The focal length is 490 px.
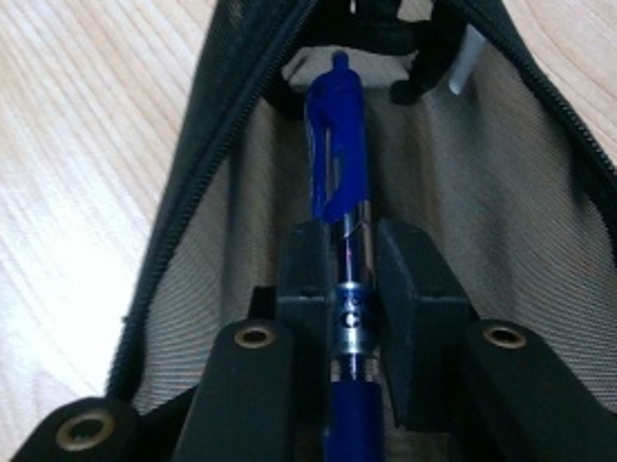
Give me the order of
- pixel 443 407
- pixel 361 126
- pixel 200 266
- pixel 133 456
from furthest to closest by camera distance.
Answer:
pixel 200 266
pixel 361 126
pixel 443 407
pixel 133 456

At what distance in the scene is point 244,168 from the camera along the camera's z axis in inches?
6.52

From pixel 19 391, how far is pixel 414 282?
13.3 centimetres

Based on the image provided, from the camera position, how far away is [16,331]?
0.153 metres

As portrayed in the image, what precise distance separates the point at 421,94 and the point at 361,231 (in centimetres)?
8.4

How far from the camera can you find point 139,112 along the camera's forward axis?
176 mm

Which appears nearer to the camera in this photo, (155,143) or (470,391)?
(470,391)

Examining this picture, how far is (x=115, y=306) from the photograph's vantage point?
155 mm

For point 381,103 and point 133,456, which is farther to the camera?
point 381,103

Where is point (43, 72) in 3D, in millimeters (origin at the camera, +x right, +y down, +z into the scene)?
(-100, -60, 183)

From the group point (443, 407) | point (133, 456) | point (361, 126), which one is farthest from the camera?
point (361, 126)

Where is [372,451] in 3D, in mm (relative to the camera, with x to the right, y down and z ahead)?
(12, 41, 89)

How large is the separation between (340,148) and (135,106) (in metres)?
0.092

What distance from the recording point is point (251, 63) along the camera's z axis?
0.273 ft

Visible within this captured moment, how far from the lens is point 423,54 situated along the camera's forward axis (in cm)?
15.4

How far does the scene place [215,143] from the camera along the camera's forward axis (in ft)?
0.248

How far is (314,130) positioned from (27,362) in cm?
11.4

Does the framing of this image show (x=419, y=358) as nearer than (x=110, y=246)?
Yes

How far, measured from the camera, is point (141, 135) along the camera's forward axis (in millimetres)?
173

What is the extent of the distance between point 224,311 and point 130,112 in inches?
3.24

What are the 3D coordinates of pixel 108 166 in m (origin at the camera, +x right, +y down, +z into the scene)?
(-0.070, -0.023, 0.170)

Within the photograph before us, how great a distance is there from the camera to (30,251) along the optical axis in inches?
6.35

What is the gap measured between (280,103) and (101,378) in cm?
10.6
